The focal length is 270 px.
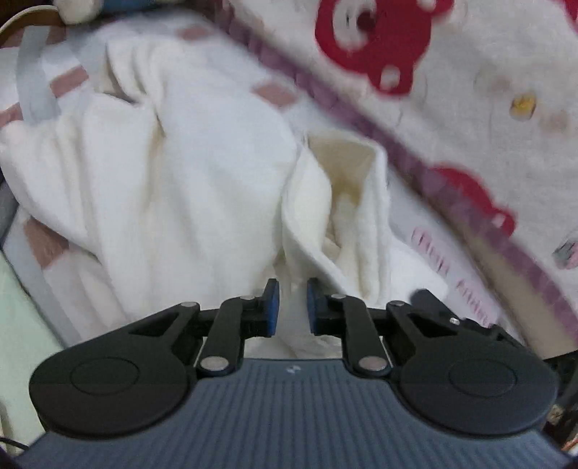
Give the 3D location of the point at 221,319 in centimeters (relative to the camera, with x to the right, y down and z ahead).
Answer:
(-2.3, 3.1, 8.3)

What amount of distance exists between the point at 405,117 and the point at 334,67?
5.71 inches

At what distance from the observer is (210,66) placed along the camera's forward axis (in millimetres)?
374

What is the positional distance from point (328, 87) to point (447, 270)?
1.189 feet

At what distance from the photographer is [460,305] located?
35.4cm

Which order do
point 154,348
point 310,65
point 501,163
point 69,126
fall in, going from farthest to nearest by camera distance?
1. point 310,65
2. point 501,163
3. point 69,126
4. point 154,348

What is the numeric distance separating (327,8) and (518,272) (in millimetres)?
615

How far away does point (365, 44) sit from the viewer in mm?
353

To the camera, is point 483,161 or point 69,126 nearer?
point 69,126

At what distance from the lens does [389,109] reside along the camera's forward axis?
1.297ft

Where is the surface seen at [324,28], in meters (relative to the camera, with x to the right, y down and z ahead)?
(0.056, -0.337, 0.366)

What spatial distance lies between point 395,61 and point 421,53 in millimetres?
47

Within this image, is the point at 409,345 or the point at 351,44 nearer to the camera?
the point at 409,345

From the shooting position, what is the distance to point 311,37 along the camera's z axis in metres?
0.380

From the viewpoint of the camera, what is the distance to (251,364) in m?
0.062

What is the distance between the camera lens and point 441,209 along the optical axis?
441 mm

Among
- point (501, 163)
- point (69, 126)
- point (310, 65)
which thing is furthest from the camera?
point (310, 65)

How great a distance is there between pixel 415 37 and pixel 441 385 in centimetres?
43.5

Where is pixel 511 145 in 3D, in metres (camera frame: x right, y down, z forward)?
(0.347, -0.127, 0.304)

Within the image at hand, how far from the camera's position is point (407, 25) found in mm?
292

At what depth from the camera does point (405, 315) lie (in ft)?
0.278

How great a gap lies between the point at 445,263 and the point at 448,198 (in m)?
0.121

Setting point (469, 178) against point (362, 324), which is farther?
point (469, 178)
